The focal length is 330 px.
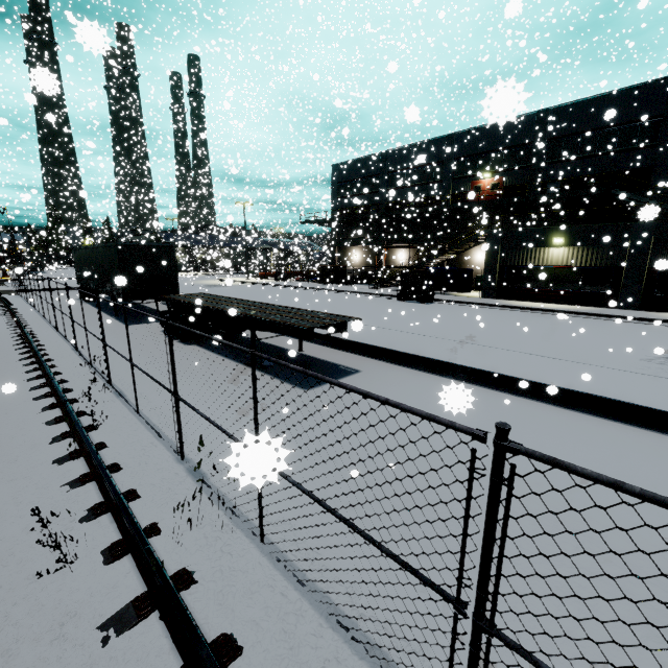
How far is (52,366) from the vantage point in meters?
8.62

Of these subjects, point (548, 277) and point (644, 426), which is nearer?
point (644, 426)

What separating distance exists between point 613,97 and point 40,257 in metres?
82.9

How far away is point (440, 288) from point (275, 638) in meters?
27.4

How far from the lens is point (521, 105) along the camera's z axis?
676mm

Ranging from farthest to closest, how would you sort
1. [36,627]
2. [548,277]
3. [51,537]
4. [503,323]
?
[548,277]
[503,323]
[51,537]
[36,627]

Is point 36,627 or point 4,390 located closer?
point 36,627

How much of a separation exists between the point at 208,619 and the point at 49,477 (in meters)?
3.25

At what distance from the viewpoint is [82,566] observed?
3.12 m

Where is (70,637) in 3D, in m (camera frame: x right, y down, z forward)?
(-2.00, 2.30, 2.54)

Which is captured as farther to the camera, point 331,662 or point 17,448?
point 17,448

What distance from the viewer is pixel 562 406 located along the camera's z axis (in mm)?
7625

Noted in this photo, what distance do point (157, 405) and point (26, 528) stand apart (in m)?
3.31

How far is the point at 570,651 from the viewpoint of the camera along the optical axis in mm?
2557

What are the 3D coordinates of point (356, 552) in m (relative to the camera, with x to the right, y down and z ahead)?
(0.23, 2.22, 3.38)

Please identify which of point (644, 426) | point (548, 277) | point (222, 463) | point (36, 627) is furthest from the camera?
point (548, 277)

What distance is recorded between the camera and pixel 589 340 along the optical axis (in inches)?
513

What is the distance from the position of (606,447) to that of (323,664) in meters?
6.12

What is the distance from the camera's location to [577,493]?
4.77 m

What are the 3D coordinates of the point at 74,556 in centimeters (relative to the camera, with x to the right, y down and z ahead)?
(-249, 214, 321)

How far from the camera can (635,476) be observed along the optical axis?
5.15 metres

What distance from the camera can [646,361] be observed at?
10.4 metres

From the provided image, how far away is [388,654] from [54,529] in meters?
3.54
